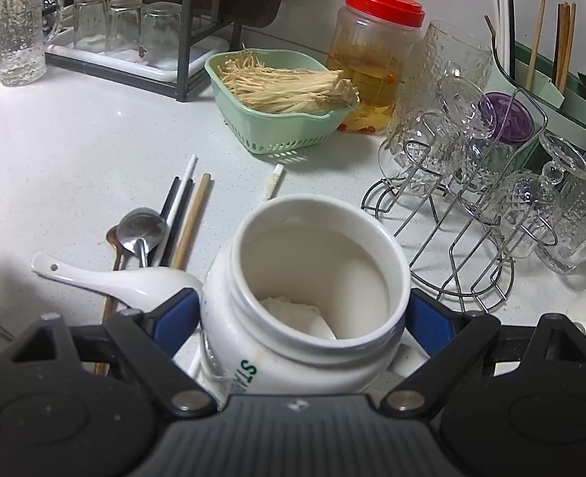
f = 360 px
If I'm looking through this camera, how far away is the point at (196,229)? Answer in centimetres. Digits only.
28.1
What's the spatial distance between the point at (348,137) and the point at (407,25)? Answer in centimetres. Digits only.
14.9
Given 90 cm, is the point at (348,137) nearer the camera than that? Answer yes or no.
Yes
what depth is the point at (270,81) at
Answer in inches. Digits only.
13.2
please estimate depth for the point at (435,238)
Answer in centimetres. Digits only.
33.0
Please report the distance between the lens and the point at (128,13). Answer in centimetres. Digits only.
37.8
